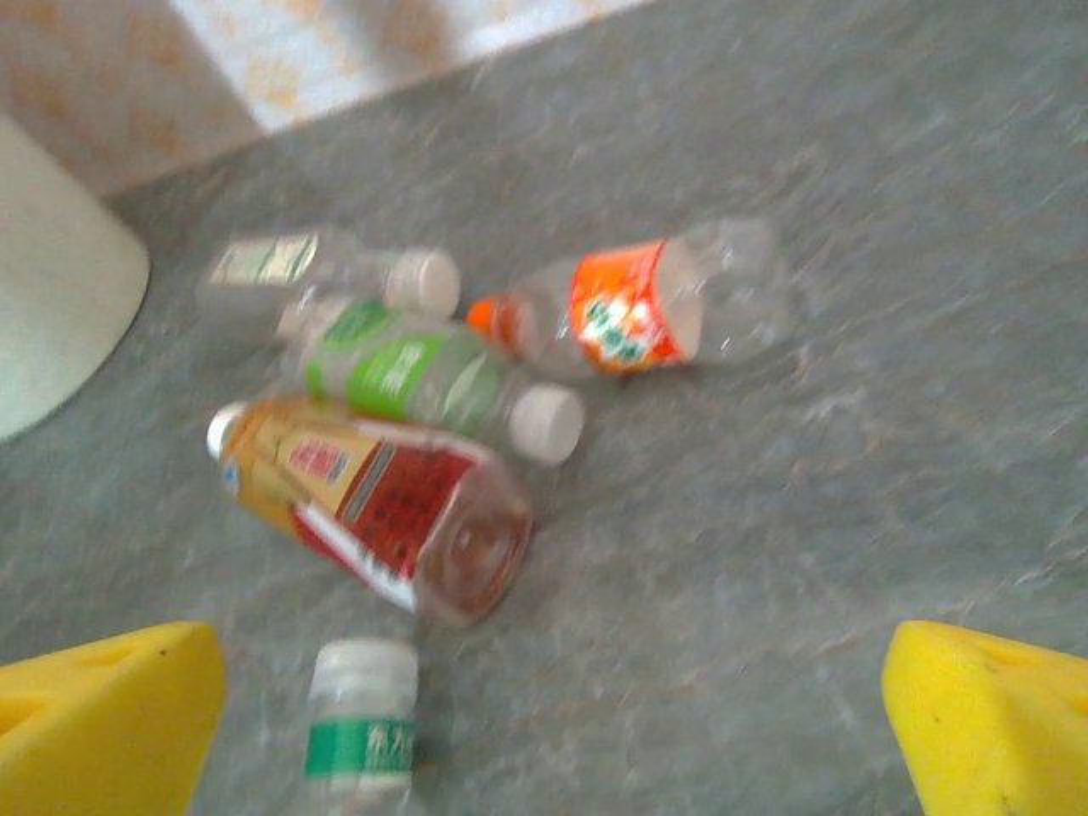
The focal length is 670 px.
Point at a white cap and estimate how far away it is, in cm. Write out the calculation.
Position in the image: (549, 412)
Endpoints: (534, 457), (558, 387)
Span in pixels = sqrt((558 - 534)^2 + (457 - 387)^2) = 74 px
Real span: about 3.2 cm
Depth = focal length * real span / span in pixels = 670 * 3.2 / 74 = 29.0 cm
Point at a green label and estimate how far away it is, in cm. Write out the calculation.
Position in the image: (345, 747)
Endpoints: (308, 748), (411, 746)
Span in pixels = sqrt((411 - 308)^2 + (748 - 746)^2) = 103 px
Real span: about 3.7 cm
Depth = focal length * real span / span in pixels = 670 * 3.7 / 103 = 24.1 cm
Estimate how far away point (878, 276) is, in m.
0.307
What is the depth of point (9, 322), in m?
0.448
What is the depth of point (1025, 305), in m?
0.275
